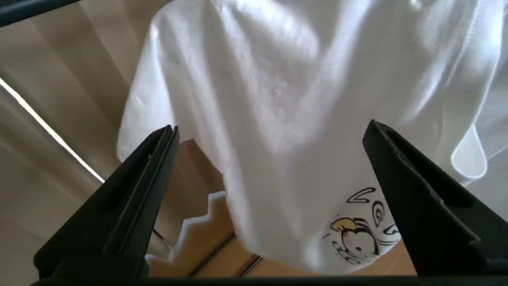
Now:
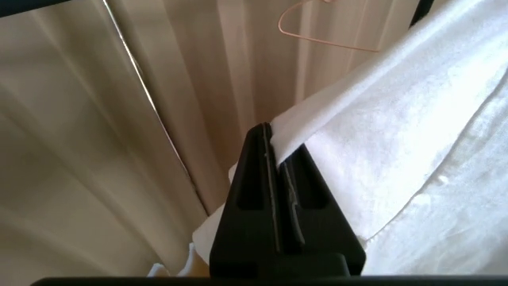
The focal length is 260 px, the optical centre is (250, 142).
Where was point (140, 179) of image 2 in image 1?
[65, 206]
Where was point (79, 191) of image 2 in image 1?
out of view
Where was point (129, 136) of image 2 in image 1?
[38, 167]
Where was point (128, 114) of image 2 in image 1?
[30, 147]
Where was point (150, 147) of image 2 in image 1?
[65, 174]
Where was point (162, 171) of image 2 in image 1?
[86, 195]
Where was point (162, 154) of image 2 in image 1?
[81, 178]
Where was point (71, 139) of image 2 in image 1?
out of view
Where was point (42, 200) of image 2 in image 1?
out of view
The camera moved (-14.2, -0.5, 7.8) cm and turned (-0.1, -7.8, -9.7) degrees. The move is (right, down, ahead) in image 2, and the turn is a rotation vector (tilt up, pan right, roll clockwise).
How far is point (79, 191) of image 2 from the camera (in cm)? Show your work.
Match in image 1: out of view, so can't triangulate
Depth by eye: about 63.0 cm
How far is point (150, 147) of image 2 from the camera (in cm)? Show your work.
Match in image 1: (65, 174)
Lens distortion: small
Corrected for the turn = (65, 174) rotated by (0.1, 7.8, 9.7) degrees = (111, 145)
Shift in x = 111 - 150 = -39 px
Pixels from centre = 111 - 250 = -139 px
Depth = (focal length * move right - pixels from centre * move ahead) / shift = (260 * (-14.2) - (-139) * 7.8) / (-39) = (-3692 - (-1084.2)) / (-39) = -2607.8 / (-39) = 66.9 cm
